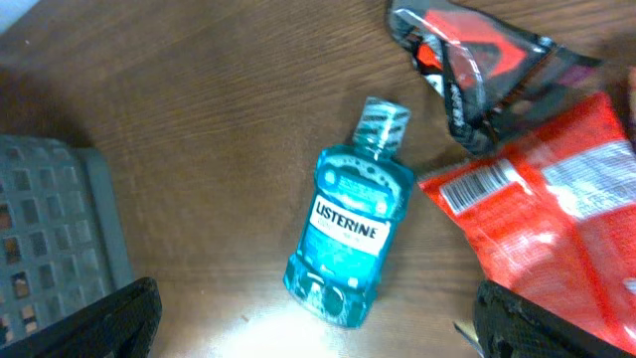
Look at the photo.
- The barcode near <467, 190> right of the gripper? Write 1 for yes and 0 for no.
- 1
- Would a move to the left bring the gripper in line with the bottle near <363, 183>? Write 1 for yes and 0 for no.
- 0
- Robot self-check: advance 0.08 m in gripper direction; still short of the barcode near <467, 190>? Write 1 for yes and 0 for no.
- 1
